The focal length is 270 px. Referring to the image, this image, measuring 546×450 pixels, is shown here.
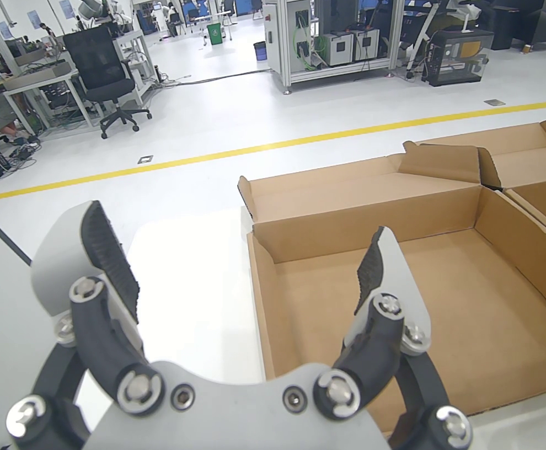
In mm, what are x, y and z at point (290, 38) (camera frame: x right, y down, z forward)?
(197, -1960, 2685)

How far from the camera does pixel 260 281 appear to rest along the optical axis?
0.915ft

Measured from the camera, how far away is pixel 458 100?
94.17 inches

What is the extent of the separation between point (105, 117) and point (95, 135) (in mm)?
410

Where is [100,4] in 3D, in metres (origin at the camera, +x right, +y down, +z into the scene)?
(-1.960, -2.543, 2.559)

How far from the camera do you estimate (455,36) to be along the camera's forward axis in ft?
8.159

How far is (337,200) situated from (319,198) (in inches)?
1.32

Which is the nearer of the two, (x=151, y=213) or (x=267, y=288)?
(x=267, y=288)

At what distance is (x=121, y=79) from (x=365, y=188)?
10.546 feet

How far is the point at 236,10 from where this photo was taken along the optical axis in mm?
5405

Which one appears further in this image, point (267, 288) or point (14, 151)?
point (14, 151)

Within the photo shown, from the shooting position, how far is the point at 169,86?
376.3cm

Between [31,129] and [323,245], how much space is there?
13.671 ft

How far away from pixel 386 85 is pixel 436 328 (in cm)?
310.1

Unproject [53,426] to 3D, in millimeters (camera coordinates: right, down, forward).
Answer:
(-51, 48, 54)

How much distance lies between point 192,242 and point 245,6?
22.519 ft

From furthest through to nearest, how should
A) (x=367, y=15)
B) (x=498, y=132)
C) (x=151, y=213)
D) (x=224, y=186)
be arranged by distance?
(x=367, y=15), (x=224, y=186), (x=151, y=213), (x=498, y=132)

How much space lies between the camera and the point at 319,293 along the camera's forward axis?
1.111 feet

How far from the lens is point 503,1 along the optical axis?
3.107 m

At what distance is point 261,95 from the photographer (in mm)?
2984

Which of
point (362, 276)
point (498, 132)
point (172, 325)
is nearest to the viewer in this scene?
point (362, 276)

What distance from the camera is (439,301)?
32.0 cm
